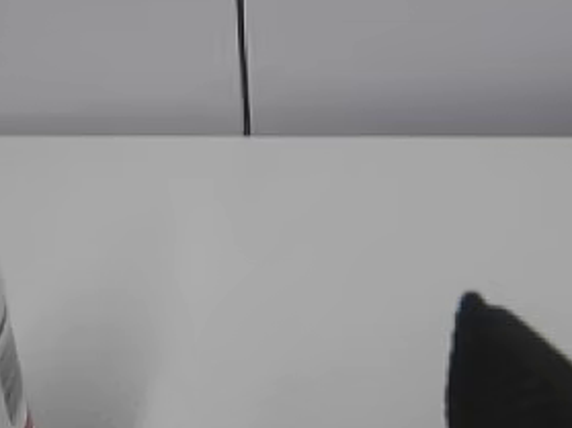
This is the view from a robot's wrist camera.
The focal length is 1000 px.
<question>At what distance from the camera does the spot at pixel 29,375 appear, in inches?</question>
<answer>17.0 inches.</answer>
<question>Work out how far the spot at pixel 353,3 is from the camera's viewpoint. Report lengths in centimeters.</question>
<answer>55.3 centimeters from the camera.</answer>
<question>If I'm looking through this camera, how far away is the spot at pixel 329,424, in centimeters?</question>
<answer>The spot at pixel 329,424 sits about 40.3 centimeters away.</answer>
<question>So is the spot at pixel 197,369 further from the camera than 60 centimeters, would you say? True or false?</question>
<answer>False.</answer>
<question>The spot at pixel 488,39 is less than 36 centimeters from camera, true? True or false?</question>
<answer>False.</answer>
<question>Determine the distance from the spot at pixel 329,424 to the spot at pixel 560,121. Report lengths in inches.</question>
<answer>My estimate is 10.8 inches.</answer>
